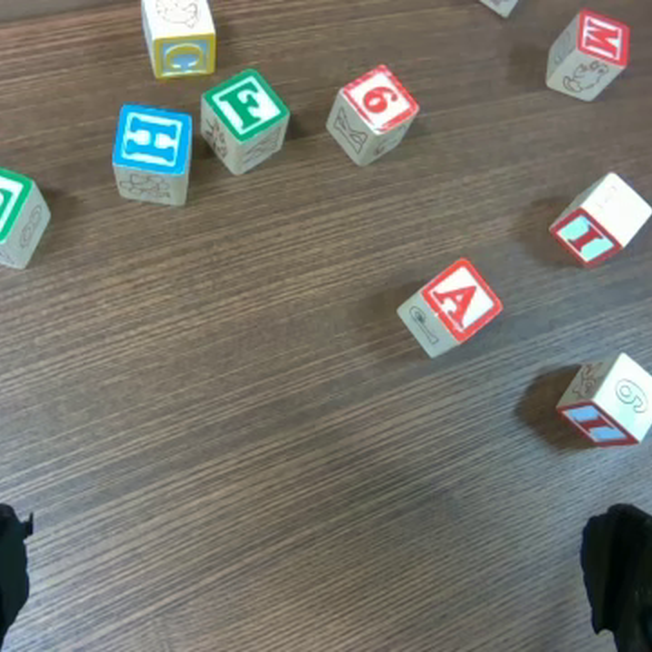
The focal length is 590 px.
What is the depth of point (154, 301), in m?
0.27
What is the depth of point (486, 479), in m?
0.27
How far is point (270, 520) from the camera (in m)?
0.25
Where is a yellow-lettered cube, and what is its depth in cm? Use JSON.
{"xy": [176, 55], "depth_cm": 28.1}
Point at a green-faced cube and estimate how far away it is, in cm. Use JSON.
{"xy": [245, 109], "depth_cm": 26.5}
